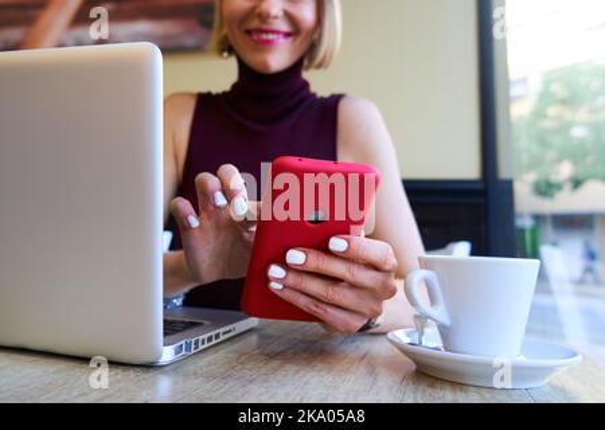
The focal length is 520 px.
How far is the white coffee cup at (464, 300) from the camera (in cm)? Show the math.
Opposite edges: (405, 290), (535, 290)
Actual size ≈ 10.3 cm
Size in the image = 535 - 405 = 130 px
Depth = focal length * actual size / size in the image = 520 * 10.3 / 130 = 41.2 cm
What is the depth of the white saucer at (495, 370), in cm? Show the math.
Opposite edges: (388, 340), (581, 356)
Actual size ≈ 14.5 cm
Size in the image = sqrt((581 - 388)^2 + (356 - 340)^2) = 194 px
Depth = focal length * actual size / size in the image = 520 * 14.5 / 194 = 38.9 cm
